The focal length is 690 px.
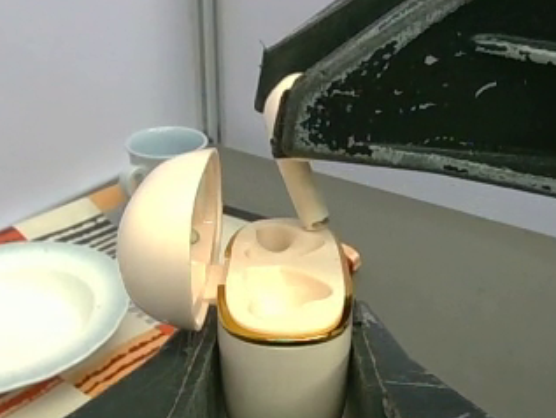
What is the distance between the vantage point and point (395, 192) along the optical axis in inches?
34.10

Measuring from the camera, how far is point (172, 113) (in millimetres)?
984

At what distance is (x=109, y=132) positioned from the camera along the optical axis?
891mm

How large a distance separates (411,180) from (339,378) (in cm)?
76.4

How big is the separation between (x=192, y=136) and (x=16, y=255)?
22.4cm

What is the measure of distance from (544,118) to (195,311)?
73 mm

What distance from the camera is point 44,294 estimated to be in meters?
0.605

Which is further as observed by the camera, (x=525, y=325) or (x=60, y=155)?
(x=60, y=155)

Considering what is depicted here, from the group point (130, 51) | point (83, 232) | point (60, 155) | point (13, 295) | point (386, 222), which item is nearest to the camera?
point (13, 295)

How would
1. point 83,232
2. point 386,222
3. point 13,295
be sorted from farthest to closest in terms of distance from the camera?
point 386,222, point 83,232, point 13,295

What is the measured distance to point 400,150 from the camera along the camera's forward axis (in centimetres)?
12.4

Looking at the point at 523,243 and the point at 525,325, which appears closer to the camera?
the point at 525,325

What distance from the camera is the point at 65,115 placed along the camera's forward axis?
82.5 centimetres

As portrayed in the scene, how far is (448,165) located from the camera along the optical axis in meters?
0.125

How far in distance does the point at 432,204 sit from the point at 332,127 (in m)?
0.714

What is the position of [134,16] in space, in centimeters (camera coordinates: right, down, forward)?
(-18.3, -24.3, 87.7)

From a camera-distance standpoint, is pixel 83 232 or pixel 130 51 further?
pixel 130 51

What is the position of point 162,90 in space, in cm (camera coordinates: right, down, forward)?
(-16.0, -16.3, 95.5)

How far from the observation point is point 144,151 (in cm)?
73.2

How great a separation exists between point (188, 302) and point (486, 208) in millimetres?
769

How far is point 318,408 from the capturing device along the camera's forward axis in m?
0.109

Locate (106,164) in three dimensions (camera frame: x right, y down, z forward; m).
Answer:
(-0.225, -0.058, 0.900)
